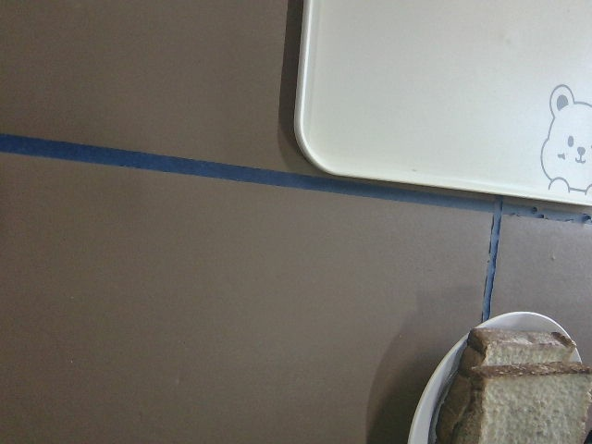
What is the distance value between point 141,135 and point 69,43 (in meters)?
0.061

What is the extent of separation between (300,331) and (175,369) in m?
0.088

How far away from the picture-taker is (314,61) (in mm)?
296

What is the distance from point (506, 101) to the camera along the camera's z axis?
37.1cm

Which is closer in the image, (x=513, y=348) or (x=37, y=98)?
(x=37, y=98)

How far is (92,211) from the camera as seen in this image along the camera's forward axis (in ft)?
0.814

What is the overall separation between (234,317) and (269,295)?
0.092ft

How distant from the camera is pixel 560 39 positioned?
0.392 metres

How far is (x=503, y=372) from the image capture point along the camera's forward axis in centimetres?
31.0

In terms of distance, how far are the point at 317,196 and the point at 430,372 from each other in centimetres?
18.0

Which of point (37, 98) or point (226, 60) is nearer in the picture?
point (37, 98)

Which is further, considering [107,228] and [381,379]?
[381,379]

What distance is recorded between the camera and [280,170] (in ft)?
0.960

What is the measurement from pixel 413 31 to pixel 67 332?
1.030 ft

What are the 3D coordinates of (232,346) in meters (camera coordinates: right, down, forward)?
(-0.043, 0.082, 0.288)

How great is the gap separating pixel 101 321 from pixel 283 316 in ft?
0.382

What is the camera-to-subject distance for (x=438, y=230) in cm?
35.2

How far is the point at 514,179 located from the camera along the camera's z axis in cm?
38.0

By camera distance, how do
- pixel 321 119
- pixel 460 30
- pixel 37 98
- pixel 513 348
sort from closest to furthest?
pixel 37 98 → pixel 321 119 → pixel 513 348 → pixel 460 30

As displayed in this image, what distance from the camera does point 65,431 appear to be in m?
0.250

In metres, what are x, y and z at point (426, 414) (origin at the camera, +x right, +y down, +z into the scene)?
(0.097, 0.142, 0.319)

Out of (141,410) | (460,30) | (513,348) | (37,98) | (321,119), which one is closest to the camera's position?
(37,98)

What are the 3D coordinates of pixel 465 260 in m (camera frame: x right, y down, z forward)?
(0.144, 0.030, 0.365)
